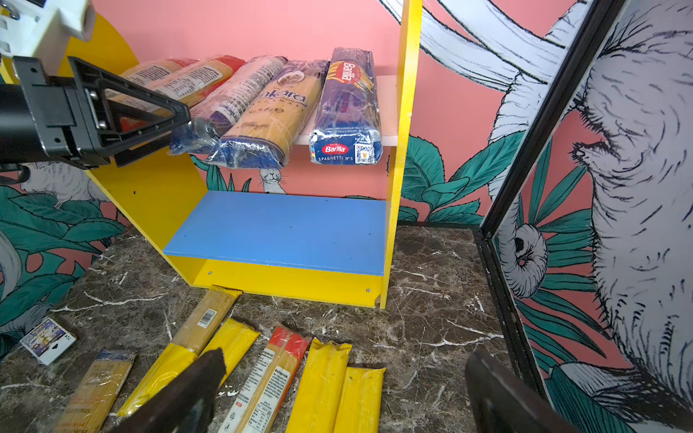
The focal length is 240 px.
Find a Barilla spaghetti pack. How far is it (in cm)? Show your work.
Location: (347, 101)
Opposite edges: (318, 106), (378, 106)
Apparent span = 378 − 318 = 60 px
Physical span ≈ 6.3 cm
Distance = focal length × physical span ÷ apparent span = 240 × 6.3 ÷ 60 = 25.2 cm
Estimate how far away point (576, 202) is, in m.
0.449
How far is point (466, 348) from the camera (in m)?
0.510
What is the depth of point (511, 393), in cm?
7.0
